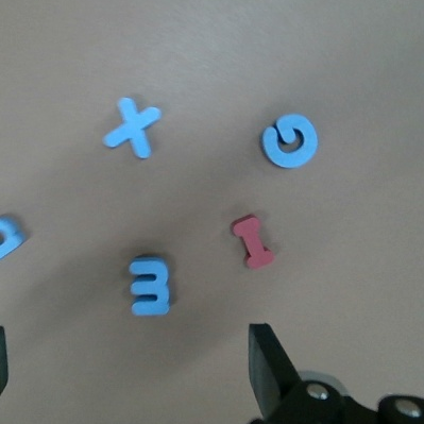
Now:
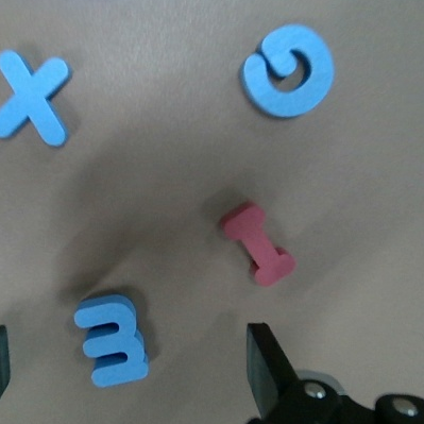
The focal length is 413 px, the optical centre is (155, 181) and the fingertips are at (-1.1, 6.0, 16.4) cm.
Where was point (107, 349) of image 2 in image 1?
[146, 291]
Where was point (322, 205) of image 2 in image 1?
[297, 225]
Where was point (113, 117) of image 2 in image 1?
[179, 147]
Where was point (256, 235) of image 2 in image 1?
[253, 236]
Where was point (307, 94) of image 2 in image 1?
[299, 156]
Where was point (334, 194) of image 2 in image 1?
[305, 220]
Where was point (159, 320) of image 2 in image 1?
[182, 279]
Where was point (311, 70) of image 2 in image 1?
[304, 142]
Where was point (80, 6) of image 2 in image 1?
[174, 79]
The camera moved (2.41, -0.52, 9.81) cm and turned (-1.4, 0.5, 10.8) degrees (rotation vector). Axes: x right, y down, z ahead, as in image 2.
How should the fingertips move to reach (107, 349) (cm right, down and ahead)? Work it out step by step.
In image 1: (146, 291)
Lens distortion: small
With the camera's turn undone = (146, 291) rotated by (1.4, -0.5, -10.8) degrees = (162, 280)
Disparity in y = 280 - 349 = -69 px
Pixels from centre = 280 - 181 = 99 px
Depth = (focal length × move down - pixels from centre × move ahead) / disparity = (413 × (-0.52) - 99 × 9.81) / (-69) = (-214.76 - 971.19) / (-69) = -1185.95 / (-69) = 17.2 cm
Right of the camera = (x - centre x) × depth / focal length = (107 - 155) × 17.2 / 413 = -2.0 cm
Down from the camera = (y - centre y) × depth / focal length = (349 - 181) × 17.2 / 413 = 7.0 cm
From the fingertips = (right, down, depth) - fingertips = (-2.0, 7.0, 17.2) - (-1.1, 6.0, 16.4) = (-0.9, 1.0, 0.8) cm
If I closed now, would that point be between the fingertips? maybe
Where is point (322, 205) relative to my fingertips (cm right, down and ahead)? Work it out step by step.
In image 1: (297, 225)
Lens distortion: small
With the camera's turn undone = (297, 225) rotated by (1.4, -0.5, -10.8) degrees = (298, 188)
Disparity in x = 298 - 322 = -24 px
Pixels from centre = 298 - 155 = 143 px
Depth = (focal length × move right - pixels from centre × move ahead) / disparity = (413 × 2.41 - 143 × 9.81) / (-24) = (995.33 - 1402.83) / (-24) = -407.5 / (-24) = 17.0 cm
Right of the camera = (x - centre x) × depth / focal length = (322 - 155) × 17.0 / 413 = 6.9 cm
Down from the camera = (y - centre y) × depth / focal length = (205 - 181) × 17.0 / 413 = 1.0 cm
From the fingertips = (right, down, depth) - fingertips = (6.9, 1.0, 17.0) - (-1.1, 6.0, 16.4) = (8.0, -5.0, 0.6) cm
If I closed now, would that point be between the fingertips? no
